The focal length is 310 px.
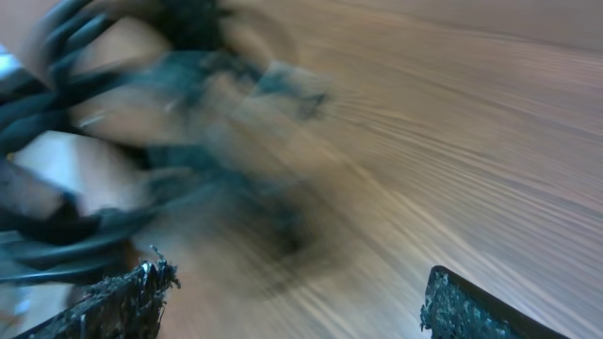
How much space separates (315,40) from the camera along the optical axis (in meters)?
0.753

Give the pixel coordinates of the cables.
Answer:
(104, 226)

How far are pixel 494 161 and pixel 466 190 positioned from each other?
0.059m

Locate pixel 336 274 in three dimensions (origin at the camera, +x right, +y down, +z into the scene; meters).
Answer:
(0.046, 0.130, 0.373)

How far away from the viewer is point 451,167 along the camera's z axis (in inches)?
16.29

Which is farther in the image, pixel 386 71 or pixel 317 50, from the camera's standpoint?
pixel 317 50

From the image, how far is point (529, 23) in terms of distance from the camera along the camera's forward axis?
0.504 m

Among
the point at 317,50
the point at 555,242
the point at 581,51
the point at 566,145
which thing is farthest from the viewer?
the point at 317,50

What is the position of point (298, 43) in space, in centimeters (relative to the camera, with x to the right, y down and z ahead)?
(-0.2, -31.2, 76.6)

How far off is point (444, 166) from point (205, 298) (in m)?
0.371

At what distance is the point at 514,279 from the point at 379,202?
168 mm

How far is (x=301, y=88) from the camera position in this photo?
645 millimetres

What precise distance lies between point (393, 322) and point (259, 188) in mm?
277

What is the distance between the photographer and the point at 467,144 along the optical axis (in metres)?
0.428

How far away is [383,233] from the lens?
38.7cm

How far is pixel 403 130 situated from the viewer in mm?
482

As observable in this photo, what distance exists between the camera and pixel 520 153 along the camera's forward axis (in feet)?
1.294

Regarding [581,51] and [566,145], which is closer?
[566,145]
